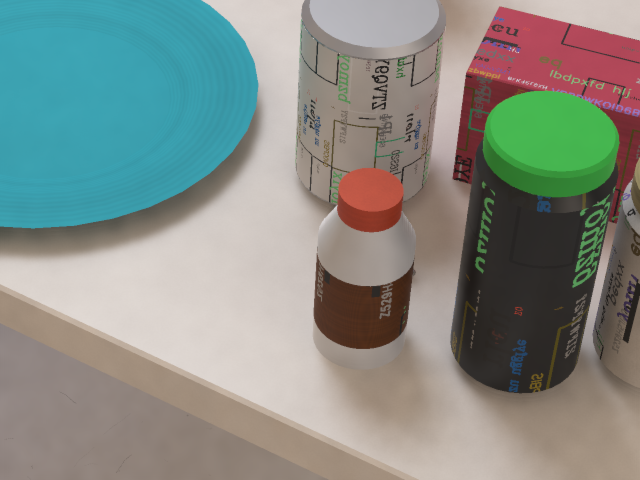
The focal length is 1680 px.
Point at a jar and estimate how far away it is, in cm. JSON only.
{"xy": [533, 240], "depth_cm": 73.9}
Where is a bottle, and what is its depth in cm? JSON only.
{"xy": [364, 272], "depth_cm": 77.7}
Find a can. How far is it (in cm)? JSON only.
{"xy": [367, 90], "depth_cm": 84.4}
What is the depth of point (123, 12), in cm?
101.0
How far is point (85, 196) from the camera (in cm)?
88.8
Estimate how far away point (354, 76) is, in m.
0.839
